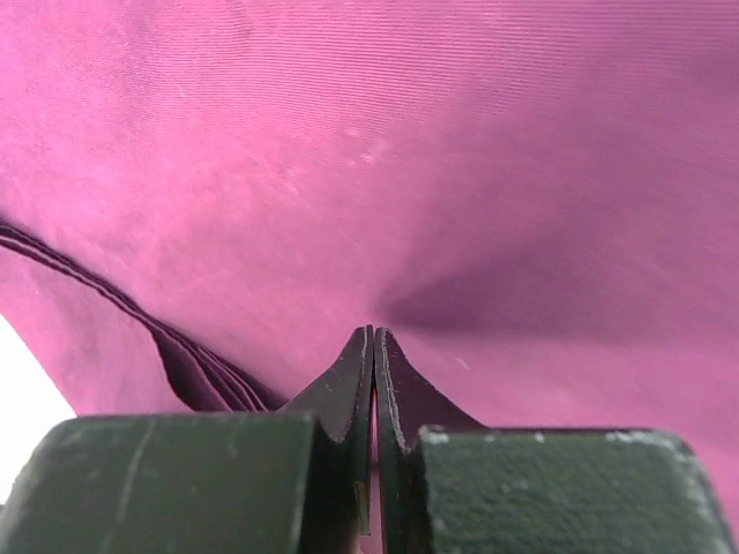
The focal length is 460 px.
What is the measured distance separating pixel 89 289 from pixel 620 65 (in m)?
0.242

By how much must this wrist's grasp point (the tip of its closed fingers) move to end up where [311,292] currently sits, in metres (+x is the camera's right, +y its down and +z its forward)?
(-0.023, -0.015, 0.014)

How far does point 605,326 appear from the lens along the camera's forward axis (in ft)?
0.405

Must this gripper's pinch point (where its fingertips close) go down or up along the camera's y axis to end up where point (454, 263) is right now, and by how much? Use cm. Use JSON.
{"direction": "up", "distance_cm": 2.4}

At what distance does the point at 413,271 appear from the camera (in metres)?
0.139

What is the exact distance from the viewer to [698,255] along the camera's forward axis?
0.103 metres

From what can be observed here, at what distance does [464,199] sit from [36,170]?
0.182 meters

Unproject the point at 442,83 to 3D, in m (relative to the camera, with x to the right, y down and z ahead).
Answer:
(0.015, -0.046, 0.105)

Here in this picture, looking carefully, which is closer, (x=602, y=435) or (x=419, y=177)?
(x=602, y=435)

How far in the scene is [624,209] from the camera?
0.104m

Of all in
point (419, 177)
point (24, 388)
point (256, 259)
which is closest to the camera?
point (419, 177)

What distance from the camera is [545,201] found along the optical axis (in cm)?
11.1

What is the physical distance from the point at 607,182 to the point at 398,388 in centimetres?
6.6

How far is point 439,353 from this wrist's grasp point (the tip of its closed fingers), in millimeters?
23

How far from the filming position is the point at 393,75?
10.8 centimetres

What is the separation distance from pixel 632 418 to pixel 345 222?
106mm

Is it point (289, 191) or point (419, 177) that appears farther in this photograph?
point (289, 191)

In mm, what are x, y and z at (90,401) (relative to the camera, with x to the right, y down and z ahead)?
(-207, 84, 323)

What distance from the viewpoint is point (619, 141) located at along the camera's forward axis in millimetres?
97

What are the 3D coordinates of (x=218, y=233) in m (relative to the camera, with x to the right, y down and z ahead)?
(-0.058, -0.018, 0.165)

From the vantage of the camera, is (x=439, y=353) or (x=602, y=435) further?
(x=439, y=353)

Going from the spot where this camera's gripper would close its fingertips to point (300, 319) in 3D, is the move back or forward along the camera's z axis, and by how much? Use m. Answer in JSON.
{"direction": "forward", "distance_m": 0.024}

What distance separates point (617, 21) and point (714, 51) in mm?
18

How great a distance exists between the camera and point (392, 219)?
132mm

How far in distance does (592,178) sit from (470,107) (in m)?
0.032

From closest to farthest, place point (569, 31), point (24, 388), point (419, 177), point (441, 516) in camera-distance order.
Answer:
1. point (441, 516)
2. point (569, 31)
3. point (419, 177)
4. point (24, 388)

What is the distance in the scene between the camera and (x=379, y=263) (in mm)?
143
